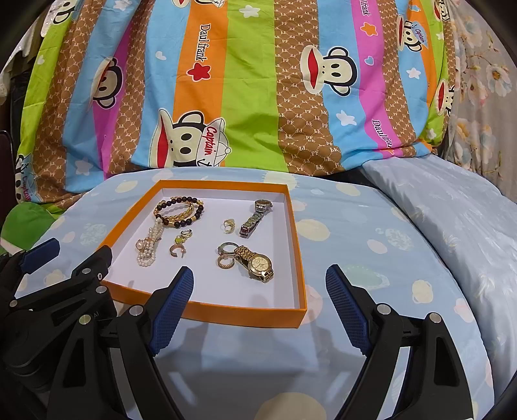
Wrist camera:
Operator: What size is the gold watch at pixel (x=257, y=264) along its longest edge? No need to be exact.
Robot: 5 cm
Operator: Roughly how far is the gold watch at pixel (x=257, y=264) from the orange-rimmed box at pixel (x=225, y=296) in the actual scene? No need to be exact.
Robot: 4 cm
